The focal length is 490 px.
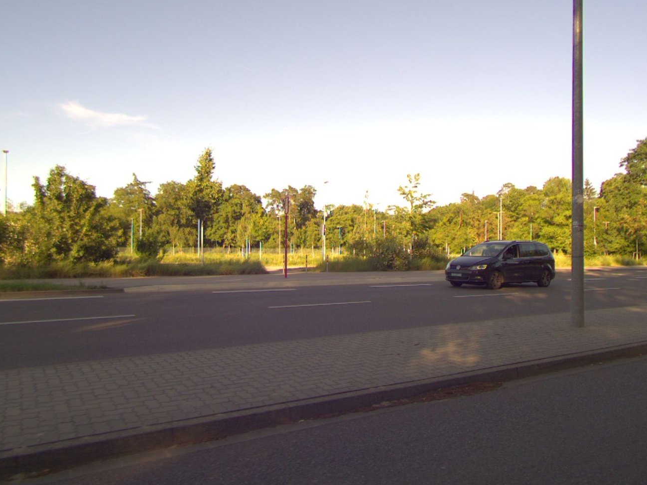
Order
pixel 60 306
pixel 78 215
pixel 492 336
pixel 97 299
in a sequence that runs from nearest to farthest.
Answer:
pixel 492 336
pixel 60 306
pixel 97 299
pixel 78 215

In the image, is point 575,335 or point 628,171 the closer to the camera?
point 575,335

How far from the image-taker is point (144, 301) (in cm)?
1023

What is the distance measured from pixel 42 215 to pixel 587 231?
45886mm

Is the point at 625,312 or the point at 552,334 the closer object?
the point at 552,334

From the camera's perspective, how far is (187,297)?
11152 mm

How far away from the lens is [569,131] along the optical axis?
866cm

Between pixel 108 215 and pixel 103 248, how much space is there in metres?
1.87

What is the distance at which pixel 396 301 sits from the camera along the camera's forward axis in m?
11.4

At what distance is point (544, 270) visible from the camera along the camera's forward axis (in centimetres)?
1934

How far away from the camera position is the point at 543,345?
256 inches

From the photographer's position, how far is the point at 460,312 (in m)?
9.86

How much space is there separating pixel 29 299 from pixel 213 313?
170 inches

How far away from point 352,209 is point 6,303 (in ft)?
159

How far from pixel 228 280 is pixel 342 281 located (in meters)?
3.73

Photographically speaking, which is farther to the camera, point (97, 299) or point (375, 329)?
point (97, 299)

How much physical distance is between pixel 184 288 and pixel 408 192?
2178cm

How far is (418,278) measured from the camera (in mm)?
18658

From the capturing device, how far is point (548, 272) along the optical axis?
1936 cm

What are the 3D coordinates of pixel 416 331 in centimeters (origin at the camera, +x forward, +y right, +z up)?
(726, 135, -125)

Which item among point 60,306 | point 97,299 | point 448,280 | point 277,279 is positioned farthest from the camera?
point 448,280

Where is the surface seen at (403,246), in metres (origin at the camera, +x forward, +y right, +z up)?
(35.78, 5.69, -0.29)

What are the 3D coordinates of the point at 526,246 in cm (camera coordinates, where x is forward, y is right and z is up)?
(1898, 761, -15)
